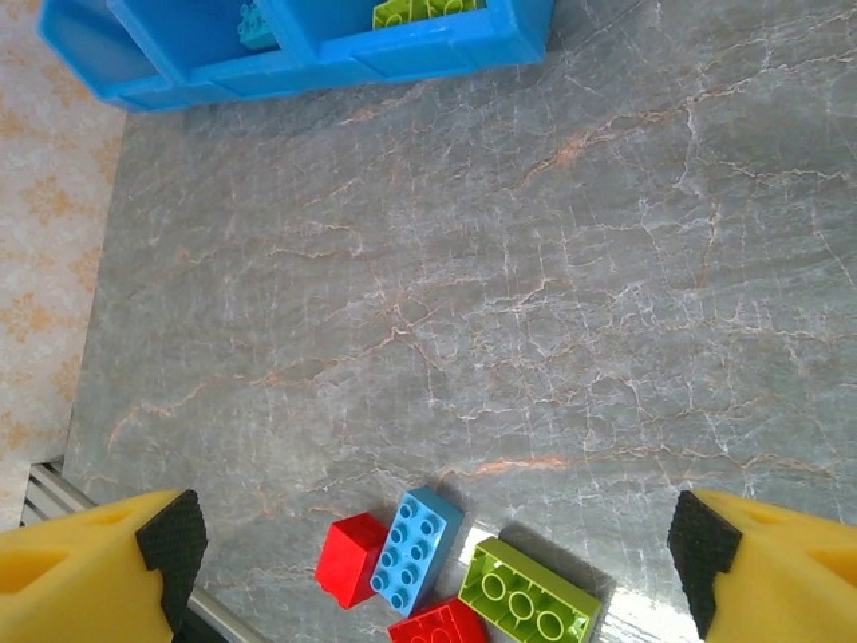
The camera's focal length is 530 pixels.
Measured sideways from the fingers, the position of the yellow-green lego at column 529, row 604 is 48 mm right.
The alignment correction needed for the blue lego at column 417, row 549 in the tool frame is 10 mm left and 174 mm down.
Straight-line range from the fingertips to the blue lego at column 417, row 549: 222 mm.
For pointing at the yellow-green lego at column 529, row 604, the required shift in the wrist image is down.
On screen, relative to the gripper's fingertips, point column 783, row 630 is lower.
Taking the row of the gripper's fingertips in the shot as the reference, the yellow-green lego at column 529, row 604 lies below it.
